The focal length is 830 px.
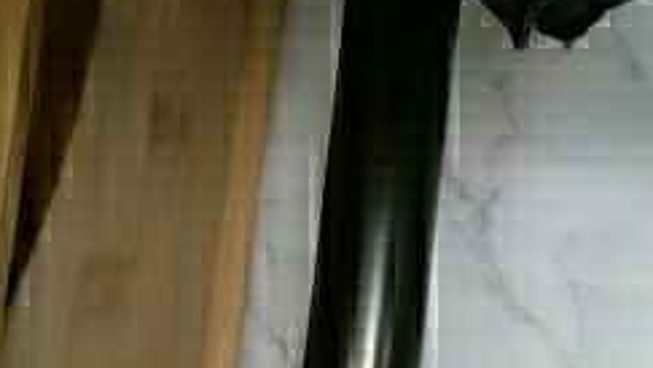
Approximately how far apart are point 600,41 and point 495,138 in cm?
3.9

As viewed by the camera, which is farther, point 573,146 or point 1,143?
point 573,146

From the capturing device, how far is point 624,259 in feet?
0.730

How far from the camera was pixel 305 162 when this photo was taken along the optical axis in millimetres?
242

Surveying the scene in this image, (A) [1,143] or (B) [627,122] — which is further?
(B) [627,122]

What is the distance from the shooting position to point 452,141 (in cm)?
23.6

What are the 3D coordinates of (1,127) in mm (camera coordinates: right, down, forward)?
(-45, -8, 118)

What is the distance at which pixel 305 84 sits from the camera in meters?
0.244

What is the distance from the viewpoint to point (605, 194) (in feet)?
0.737

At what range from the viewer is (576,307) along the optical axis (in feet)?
0.735

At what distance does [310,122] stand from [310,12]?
33mm

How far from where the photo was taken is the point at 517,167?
231 millimetres

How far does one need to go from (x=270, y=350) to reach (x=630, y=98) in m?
0.124

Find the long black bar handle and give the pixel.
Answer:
(372, 210)

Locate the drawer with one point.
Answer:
[157, 146]

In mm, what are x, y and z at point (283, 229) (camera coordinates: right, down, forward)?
(-12, 13, 242)

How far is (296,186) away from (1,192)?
0.427ft

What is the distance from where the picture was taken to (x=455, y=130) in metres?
0.236
